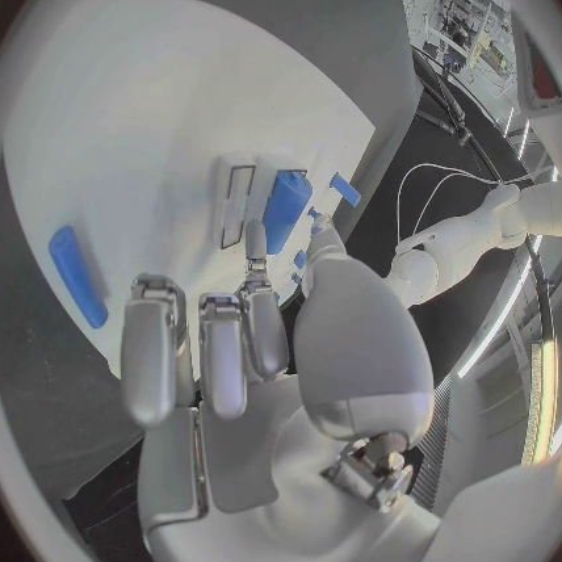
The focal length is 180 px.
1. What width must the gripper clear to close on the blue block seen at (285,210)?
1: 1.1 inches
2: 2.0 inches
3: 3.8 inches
1
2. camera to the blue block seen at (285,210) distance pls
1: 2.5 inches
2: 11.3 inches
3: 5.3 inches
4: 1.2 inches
3
